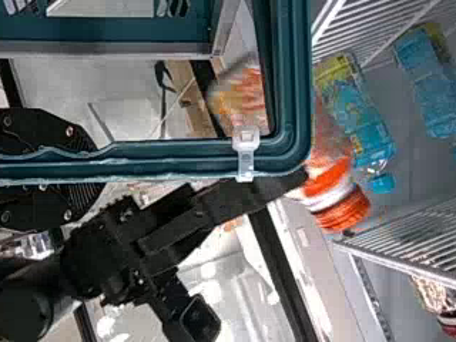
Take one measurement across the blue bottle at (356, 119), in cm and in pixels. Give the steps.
Real span ≈ 20.1 cm
Edges: (329, 59), (390, 191)
Span in the image = sqrt((390 - 329)^2 + (191 - 59)^2) = 145 px
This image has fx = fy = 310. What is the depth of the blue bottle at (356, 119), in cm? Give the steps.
Depth = focal length * real span / span in the image = 310 * 20.1 / 145 = 43.0 cm
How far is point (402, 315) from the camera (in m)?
0.546
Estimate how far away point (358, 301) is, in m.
0.549
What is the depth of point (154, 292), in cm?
29.5
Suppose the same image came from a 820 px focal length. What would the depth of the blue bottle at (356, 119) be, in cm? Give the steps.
Depth = focal length * real span / span in the image = 820 * 20.1 / 145 = 113.7 cm
